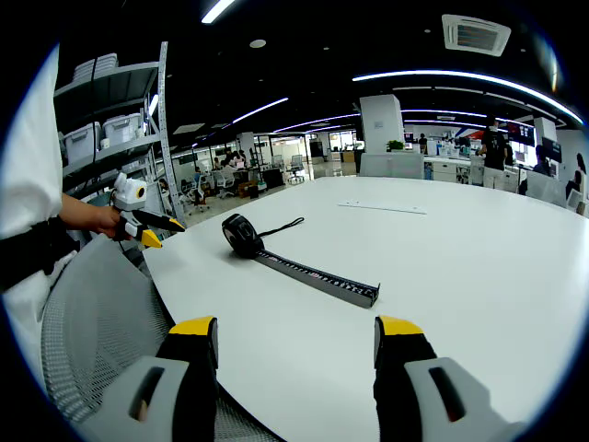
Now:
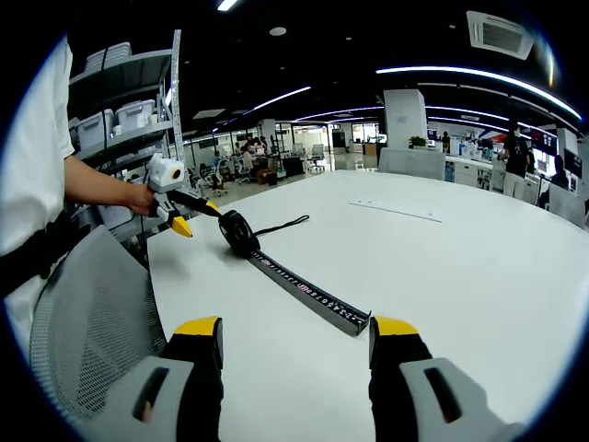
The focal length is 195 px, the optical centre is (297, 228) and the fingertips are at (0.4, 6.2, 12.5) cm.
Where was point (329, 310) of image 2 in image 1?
[341, 290]
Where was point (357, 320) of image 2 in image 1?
[368, 293]
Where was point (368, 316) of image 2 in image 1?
[377, 288]
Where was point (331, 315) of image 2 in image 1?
[345, 293]
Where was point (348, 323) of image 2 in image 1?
[360, 297]
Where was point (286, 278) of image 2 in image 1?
[296, 270]
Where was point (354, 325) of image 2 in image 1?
[367, 297]
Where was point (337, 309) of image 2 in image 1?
[349, 288]
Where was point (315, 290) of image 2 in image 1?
[325, 276]
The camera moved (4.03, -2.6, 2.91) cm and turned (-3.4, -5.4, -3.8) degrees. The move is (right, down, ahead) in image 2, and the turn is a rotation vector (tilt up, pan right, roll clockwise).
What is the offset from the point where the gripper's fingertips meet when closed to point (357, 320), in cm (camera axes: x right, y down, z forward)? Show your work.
Same point in image 1: (368, 293)
Lens distortion: too large to triangulate
Estimated depth ~ 19.5 cm
Right of the camera ~ 6.7 cm
Down from the camera ~ 10.3 cm
Offset = (right, down, depth) - fingertips = (6.7, 10.3, 19.5) - (0.4, 6.2, 12.5) = (6.3, 4.1, 7.0) cm
Between the fingers? no
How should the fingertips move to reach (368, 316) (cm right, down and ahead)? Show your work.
Same point in image 1: (377, 288)
Lens distortion: too large to triangulate
Estimated depth ~ 19.1 cm
Right of the camera ~ 7.9 cm
Down from the camera ~ 9.8 cm
Offset = (right, down, depth) - fingertips = (7.9, 9.8, 19.1) - (0.4, 6.2, 12.5) = (7.5, 3.6, 6.6) cm
Between the fingers? no
